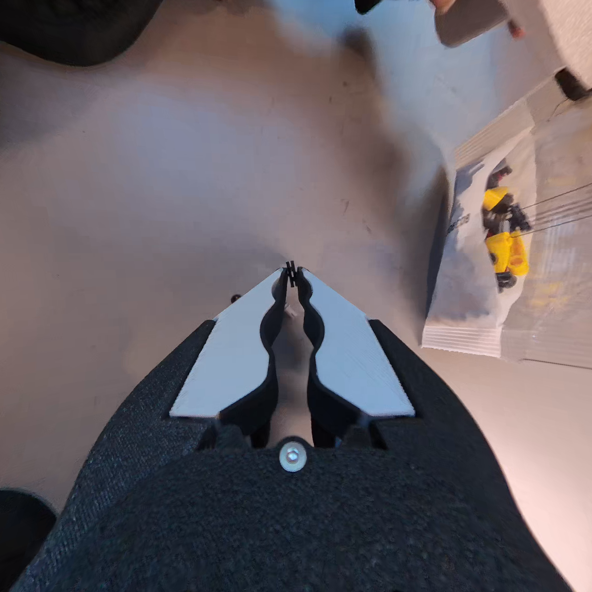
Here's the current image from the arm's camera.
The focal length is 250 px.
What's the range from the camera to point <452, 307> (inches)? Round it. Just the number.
6
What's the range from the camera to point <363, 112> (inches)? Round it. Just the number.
7
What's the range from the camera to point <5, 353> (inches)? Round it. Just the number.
6
